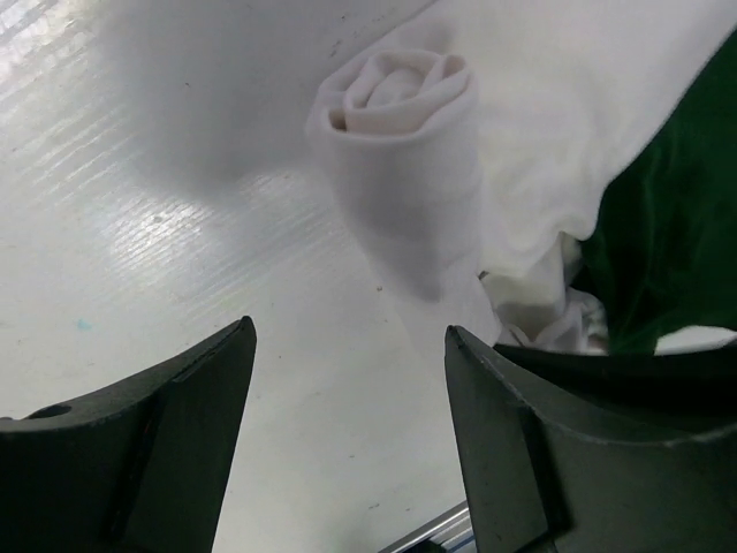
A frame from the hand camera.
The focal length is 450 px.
How far away does the spot at <213, 440> sit from the point where this was shot (centimeters)? Leave out the unit.
=> 11.1
Estimate the distance between the camera and the spot at <607, 103>. Answer in centimeters. Leave out the unit.
=> 18.8
how much farther is the spot at <556, 343> compared to the spot at <570, 196>
Answer in centimeters. Leave out the unit.
=> 5.6
Work out how far the spot at <258, 203> is from the camera's viewpoint. Answer in centimeters. Leave out the unit.
=> 17.4
the depth at the spot at <699, 72> (centimeters)? Leave out the unit.
=> 18.7
What's the z-distance of the spot at <136, 67> from the camera (centimeters)? Leave out the unit.
=> 13.5
